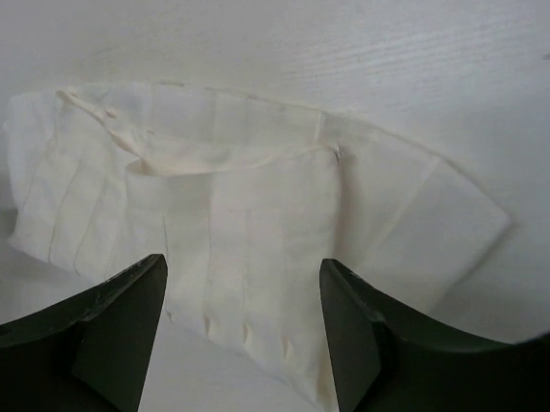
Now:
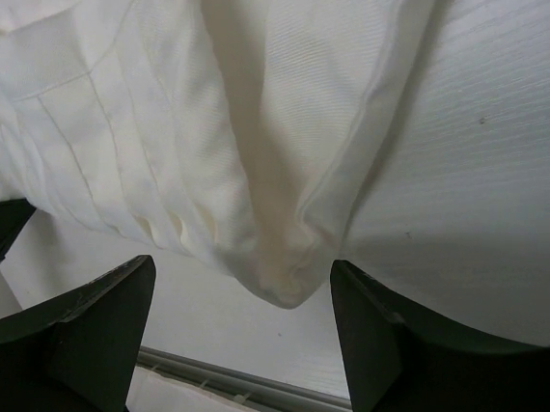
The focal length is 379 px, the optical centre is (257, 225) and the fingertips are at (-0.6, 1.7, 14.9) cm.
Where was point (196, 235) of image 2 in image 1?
[262, 346]
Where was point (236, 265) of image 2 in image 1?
[299, 382]
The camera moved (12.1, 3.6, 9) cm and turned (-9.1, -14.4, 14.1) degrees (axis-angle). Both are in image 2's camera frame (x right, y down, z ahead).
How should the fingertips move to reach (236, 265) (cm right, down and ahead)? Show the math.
In image 1: (299, 382)
Lens distortion: small
Without the rotation = (299, 382) rotated by (9.1, 14.4, -14.1) degrees = (426, 297)
Parallax in x = 426 − 236 = 190 px
Pixels from centre = 426 − 257 = 169 px
Depth = (focal length × move right − pixels from centre × move ahead) / parallax = (379 × 12.1 − 169 × 9) / 190 = (4585.9 − 1521) / 190 = 3064.9 / 190 = 16.1 cm
Right of the camera = (x − centre x) × depth / focal length = (236 − 257) × 16.1 / 379 = -0.9 cm
Down from the camera = (y − centre y) × depth / focal length = (265 − 225) × 16.1 / 379 = 1.7 cm
Offset = (right, down, depth) − fingertips = (-0.9, 1.7, 16.1) − (-0.6, 1.7, 14.9) = (-0.3, 0.0, 1.2) cm
Would closing now pinch that exact spot? maybe
